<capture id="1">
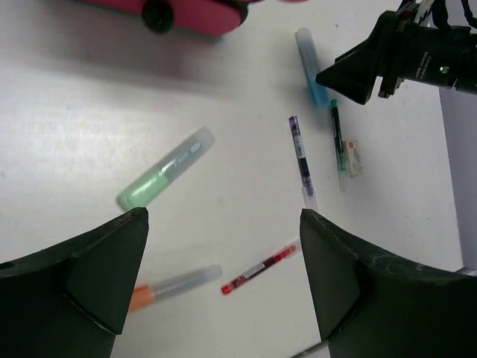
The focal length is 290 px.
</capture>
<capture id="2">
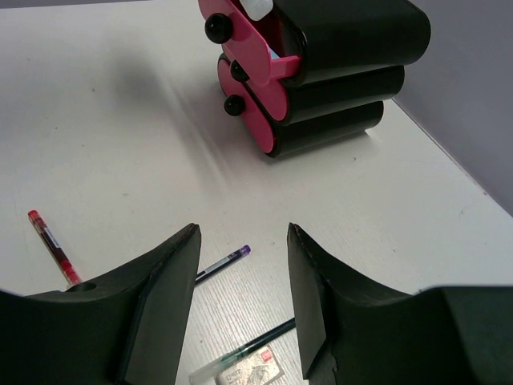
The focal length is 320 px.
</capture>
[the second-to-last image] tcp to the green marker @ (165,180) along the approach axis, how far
95 mm
